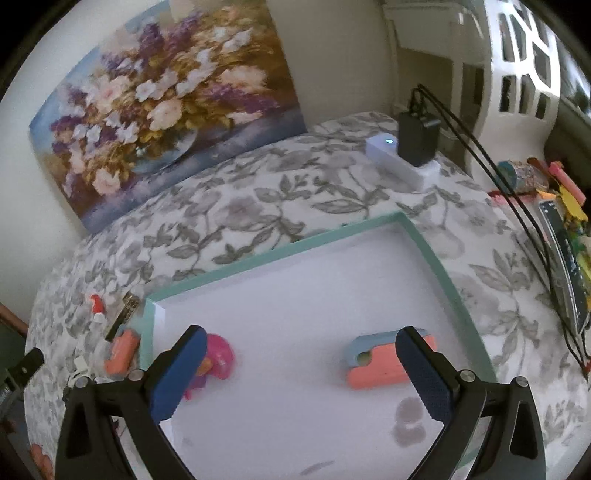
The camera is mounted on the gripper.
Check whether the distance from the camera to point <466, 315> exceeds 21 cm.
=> No.
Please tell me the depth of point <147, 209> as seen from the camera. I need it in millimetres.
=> 384 mm, roughly.
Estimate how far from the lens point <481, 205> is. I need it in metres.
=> 0.228 m from the camera.
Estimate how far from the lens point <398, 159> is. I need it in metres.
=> It's roughly 0.262 m from the lens.
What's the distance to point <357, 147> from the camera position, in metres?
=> Somewhere near 0.339 m.
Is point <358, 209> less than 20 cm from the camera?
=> No.
